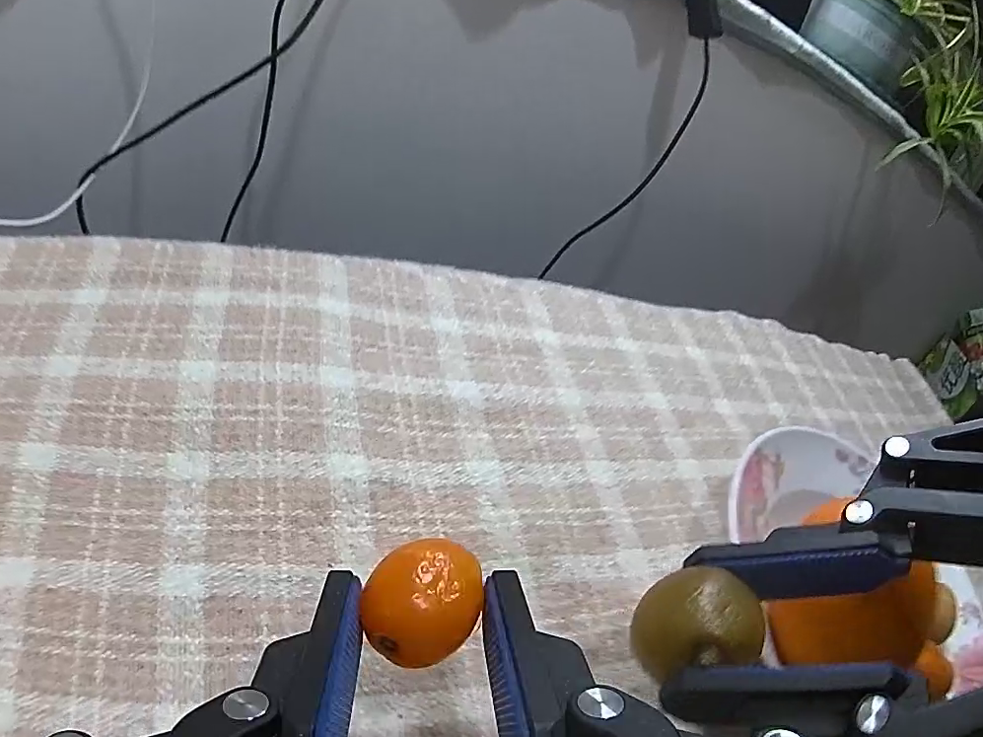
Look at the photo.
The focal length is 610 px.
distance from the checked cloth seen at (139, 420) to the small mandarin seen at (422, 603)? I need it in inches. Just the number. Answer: 4.5
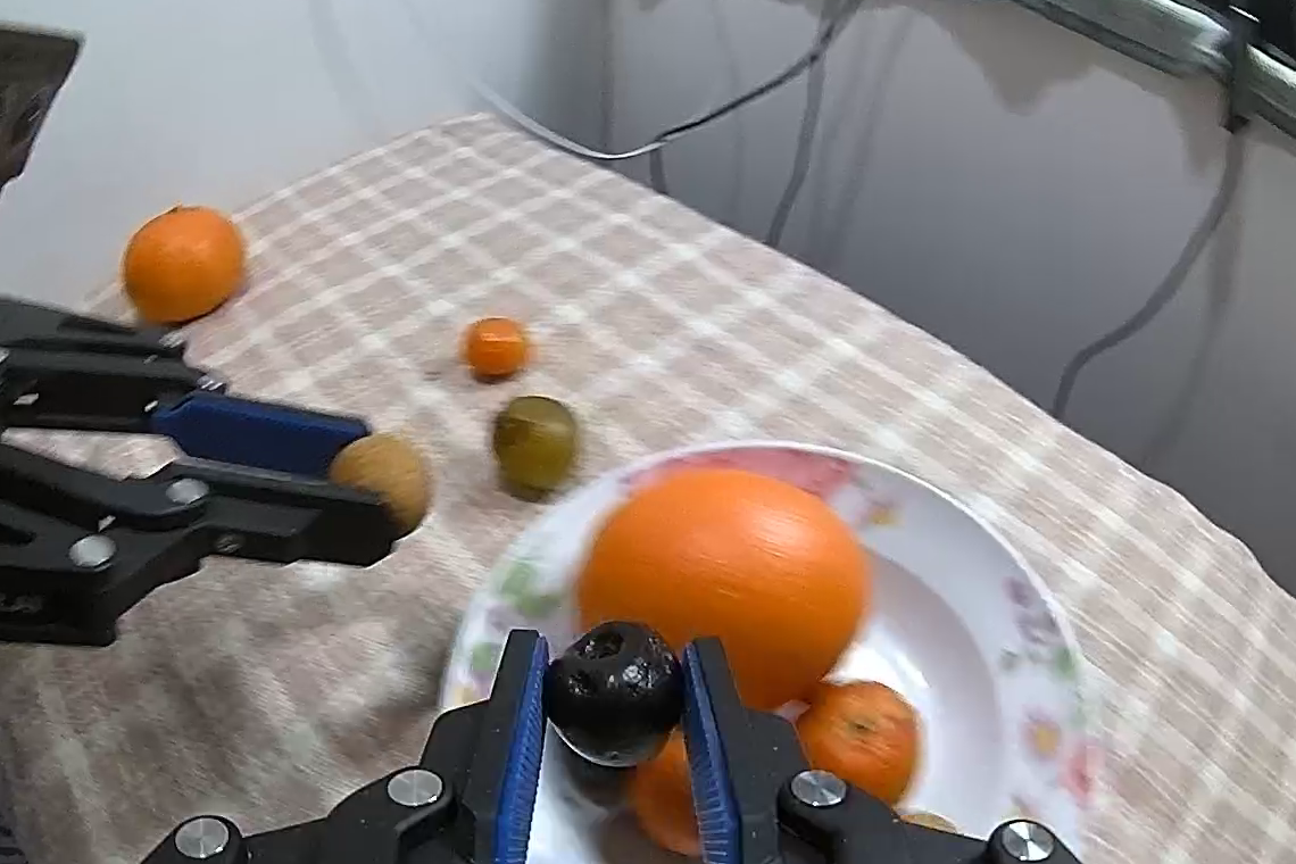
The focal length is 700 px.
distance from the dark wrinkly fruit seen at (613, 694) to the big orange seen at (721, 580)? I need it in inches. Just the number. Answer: 2.1
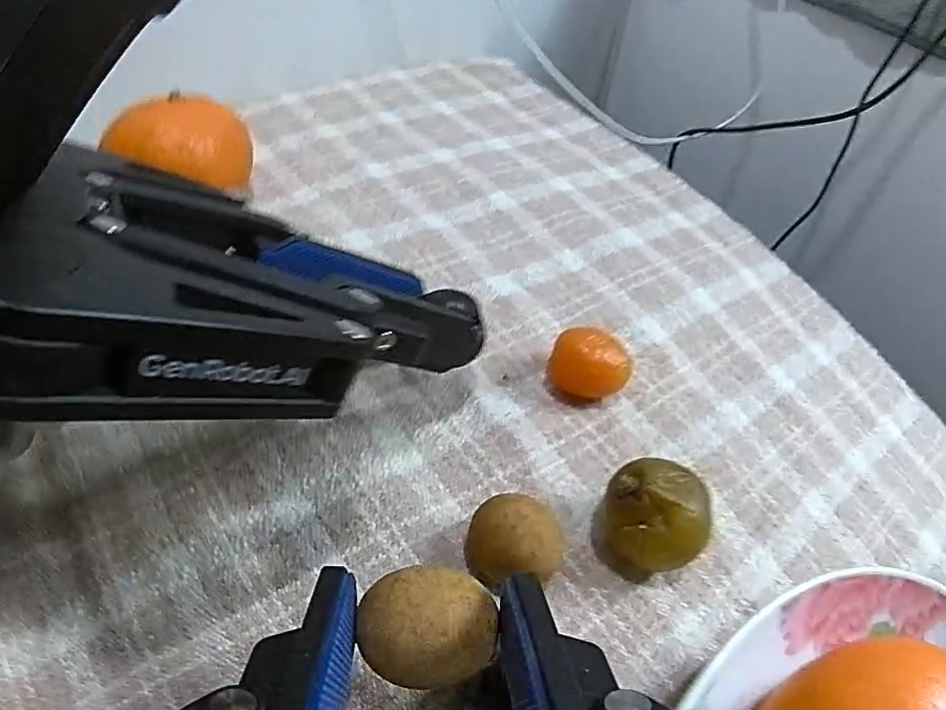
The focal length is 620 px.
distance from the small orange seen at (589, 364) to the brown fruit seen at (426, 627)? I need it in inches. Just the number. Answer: 4.5
